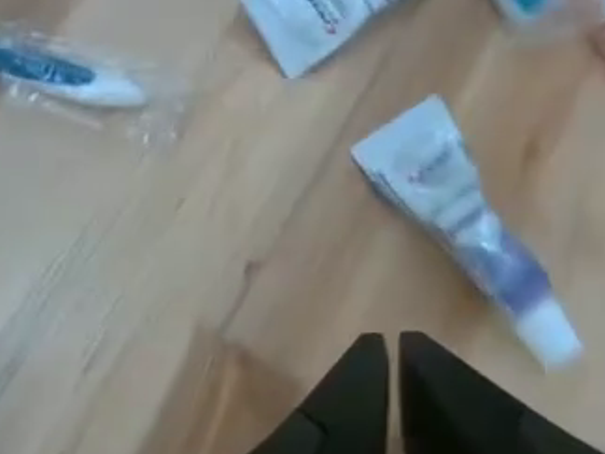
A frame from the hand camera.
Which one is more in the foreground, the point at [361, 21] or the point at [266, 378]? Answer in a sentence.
Of the point at [361, 21] and the point at [266, 378], the one in front from the camera's view is the point at [266, 378].
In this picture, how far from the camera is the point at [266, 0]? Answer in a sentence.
The point at [266, 0] appears at a camera distance of 8.7 inches.
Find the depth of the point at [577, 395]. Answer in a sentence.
Measured from the camera, the point at [577, 395] is 8.4 inches away.
